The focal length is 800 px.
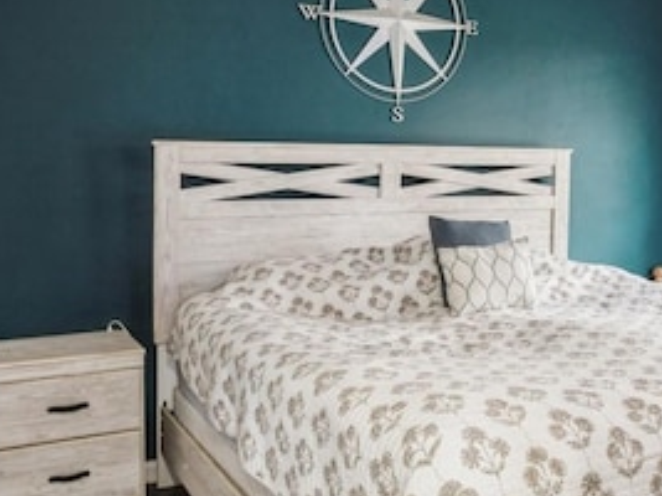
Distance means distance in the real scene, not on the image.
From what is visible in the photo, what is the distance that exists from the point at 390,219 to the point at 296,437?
1829mm

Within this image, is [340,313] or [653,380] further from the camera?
[340,313]

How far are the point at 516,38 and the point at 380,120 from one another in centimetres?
91

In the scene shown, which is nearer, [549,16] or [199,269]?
[199,269]

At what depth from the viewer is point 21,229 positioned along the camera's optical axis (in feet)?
10.4

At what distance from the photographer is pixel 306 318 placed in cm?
286

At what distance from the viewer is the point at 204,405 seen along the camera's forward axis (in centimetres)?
277

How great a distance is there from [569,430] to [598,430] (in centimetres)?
7

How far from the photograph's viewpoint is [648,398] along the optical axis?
5.47 feet

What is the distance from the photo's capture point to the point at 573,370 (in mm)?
1912

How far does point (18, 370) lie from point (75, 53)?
1.25 meters

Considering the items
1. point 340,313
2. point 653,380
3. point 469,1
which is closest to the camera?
point 653,380

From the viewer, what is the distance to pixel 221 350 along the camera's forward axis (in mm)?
2593

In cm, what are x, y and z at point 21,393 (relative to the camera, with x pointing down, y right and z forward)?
(47, -100, 273)

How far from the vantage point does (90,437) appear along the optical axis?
9.27 feet

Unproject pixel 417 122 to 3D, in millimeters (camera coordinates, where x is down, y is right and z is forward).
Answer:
(-600, 423, 3797)

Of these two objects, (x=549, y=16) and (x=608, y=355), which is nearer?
(x=608, y=355)

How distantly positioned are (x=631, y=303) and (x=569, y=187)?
1.22 m

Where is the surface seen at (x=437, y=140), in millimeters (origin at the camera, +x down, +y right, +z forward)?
(-525, 526, 3847)

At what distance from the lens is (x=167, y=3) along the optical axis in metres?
3.32

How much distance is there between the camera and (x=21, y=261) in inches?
125

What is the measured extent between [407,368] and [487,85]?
7.69 ft

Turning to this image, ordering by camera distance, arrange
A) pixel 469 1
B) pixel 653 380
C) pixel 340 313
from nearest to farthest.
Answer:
pixel 653 380 < pixel 340 313 < pixel 469 1
